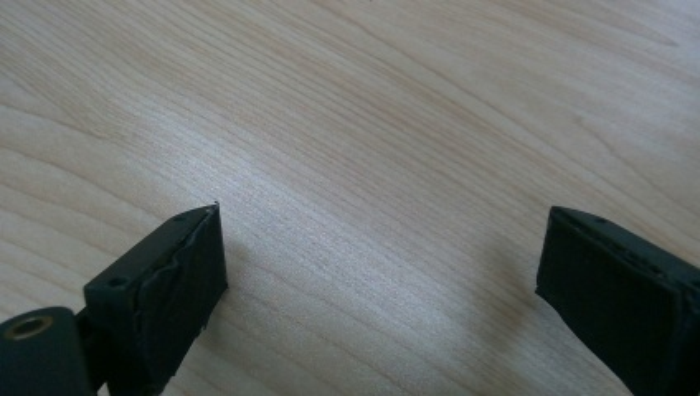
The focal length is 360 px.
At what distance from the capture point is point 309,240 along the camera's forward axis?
107mm

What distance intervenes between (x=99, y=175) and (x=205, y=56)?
0.05 metres

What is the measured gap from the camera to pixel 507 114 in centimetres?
12.8

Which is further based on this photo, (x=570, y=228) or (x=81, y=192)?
(x=81, y=192)

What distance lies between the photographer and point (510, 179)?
0.12 meters

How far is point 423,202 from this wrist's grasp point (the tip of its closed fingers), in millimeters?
15

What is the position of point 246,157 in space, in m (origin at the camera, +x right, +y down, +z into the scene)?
(-0.033, -0.013, 0.115)

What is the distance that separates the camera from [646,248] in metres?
0.07

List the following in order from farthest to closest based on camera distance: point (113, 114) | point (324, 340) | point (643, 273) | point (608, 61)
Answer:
1. point (608, 61)
2. point (113, 114)
3. point (324, 340)
4. point (643, 273)

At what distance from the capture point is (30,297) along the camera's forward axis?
0.10m

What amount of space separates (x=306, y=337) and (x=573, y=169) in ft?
0.34

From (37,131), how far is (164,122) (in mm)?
39

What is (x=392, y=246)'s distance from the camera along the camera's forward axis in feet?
0.35

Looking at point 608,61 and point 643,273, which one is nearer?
point 643,273

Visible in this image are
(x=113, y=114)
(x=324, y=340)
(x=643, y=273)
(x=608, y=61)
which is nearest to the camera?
(x=643, y=273)

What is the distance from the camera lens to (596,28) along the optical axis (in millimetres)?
146

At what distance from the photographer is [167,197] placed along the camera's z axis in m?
0.11

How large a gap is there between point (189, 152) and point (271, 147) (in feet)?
0.09

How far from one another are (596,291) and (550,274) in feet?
0.04

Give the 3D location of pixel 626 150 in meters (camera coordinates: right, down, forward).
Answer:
(0.098, -0.016, 0.126)

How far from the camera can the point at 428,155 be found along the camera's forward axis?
12.0 cm

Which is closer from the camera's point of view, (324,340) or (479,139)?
(324,340)

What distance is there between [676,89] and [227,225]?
0.17 m

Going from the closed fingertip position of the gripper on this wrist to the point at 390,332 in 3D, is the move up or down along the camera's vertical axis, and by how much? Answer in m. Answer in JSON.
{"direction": "down", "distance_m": 0.031}

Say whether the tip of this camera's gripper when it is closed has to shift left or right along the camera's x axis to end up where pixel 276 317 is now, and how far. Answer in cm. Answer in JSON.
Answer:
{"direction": "left", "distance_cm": 2.9}

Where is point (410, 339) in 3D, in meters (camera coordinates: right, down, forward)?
(0.017, 0.039, 0.099)

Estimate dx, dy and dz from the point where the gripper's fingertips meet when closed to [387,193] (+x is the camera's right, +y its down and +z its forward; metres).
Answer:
(0.003, -0.008, 0.001)
